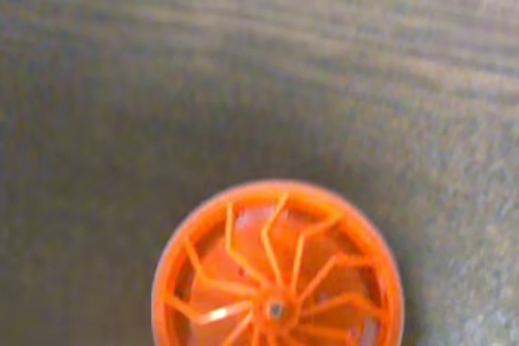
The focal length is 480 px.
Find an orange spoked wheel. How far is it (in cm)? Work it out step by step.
Position in the image: (278, 303)
Endpoints: (153, 309), (404, 309)
Size in the image = 404 − 153 = 251 px
True size ≈ 5.1 cm
Distance = focal length × true size ÷ size in the image = 480 × 5.1 ÷ 251 = 9.8 cm
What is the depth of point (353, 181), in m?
0.122
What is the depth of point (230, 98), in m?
0.127
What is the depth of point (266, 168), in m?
0.124
